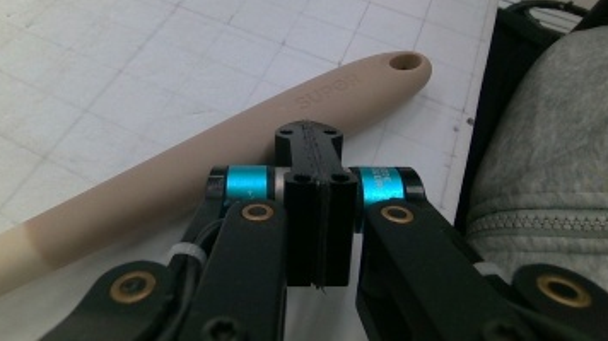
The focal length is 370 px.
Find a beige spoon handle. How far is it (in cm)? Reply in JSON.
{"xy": [349, 98], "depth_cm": 10.5}
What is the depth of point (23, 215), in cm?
10.6
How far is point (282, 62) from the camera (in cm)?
13.9
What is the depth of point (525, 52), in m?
0.261
